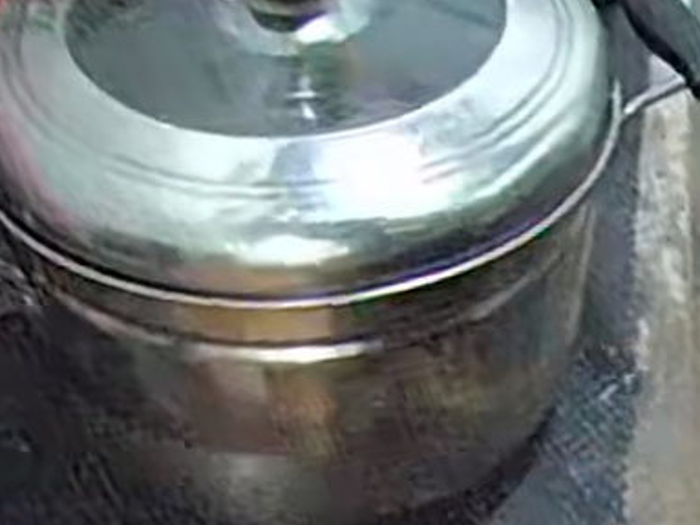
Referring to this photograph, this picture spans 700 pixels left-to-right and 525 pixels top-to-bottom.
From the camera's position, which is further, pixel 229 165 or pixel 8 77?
pixel 8 77

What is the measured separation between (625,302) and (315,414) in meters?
0.166

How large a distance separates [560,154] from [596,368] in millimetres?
157

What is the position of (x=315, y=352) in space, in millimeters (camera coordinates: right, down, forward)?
(-11, 29, 462)

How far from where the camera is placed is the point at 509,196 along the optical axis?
0.458 m

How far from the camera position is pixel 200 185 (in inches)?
17.37

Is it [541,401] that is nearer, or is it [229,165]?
[229,165]

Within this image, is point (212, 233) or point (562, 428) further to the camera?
point (562, 428)

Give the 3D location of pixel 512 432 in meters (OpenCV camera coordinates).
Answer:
(0.066, 0.069, 0.577)

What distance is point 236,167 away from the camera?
44.2 centimetres

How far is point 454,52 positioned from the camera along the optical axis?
0.589 meters

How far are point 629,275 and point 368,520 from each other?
0.191 metres

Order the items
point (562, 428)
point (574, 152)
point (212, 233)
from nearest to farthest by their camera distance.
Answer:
point (212, 233) → point (574, 152) → point (562, 428)

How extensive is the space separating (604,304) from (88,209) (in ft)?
0.873

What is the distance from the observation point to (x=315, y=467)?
553 millimetres

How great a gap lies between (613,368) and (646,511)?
76 mm

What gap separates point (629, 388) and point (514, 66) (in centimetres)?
18.6

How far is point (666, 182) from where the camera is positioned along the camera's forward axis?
2.320 feet

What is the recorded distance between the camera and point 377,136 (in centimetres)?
45.1

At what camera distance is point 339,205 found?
44.1 centimetres

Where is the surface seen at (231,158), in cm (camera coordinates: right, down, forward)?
(-3.6, -3.2, 44.3)

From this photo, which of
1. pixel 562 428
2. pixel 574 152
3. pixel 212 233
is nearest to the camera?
pixel 212 233

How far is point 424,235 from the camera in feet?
1.453
